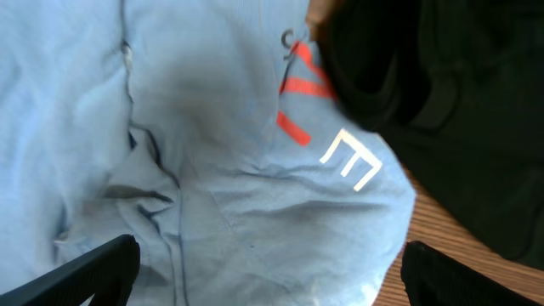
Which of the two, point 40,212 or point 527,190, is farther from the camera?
point 527,190

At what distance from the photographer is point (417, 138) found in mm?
153

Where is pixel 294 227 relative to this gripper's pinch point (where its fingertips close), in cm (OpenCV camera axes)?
(1.4, 1.0, 6.8)

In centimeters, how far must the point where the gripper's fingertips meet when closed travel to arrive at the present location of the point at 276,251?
7.3

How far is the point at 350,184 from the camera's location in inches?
6.42

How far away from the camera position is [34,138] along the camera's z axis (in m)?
0.132

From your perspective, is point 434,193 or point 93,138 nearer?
point 93,138

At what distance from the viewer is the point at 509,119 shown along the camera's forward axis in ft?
0.464

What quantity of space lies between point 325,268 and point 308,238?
0.073 ft

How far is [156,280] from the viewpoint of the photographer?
0.160 m

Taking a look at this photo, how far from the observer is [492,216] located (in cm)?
17.0

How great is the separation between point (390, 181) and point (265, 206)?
0.076 metres

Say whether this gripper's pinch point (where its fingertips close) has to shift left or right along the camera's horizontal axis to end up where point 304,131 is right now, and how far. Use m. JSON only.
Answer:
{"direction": "right", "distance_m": 0.019}

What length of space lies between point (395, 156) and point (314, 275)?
87 mm

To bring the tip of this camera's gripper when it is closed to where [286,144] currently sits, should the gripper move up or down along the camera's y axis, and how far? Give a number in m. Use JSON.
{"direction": "up", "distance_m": 0.039}

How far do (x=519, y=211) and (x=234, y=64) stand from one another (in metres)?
0.193

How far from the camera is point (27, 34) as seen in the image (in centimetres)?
12.8

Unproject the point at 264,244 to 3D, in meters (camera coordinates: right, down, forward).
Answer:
(-0.005, 0.053, 0.163)

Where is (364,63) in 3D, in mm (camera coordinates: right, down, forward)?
(50, -50, 151)

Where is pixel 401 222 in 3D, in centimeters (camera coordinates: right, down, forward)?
(7.9, 4.2, 16.9)

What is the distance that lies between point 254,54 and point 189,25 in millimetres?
37

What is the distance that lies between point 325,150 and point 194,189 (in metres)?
0.078

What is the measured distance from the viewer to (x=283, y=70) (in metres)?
0.152

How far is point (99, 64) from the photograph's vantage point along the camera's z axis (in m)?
0.137

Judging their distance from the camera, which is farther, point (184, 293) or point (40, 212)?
point (184, 293)
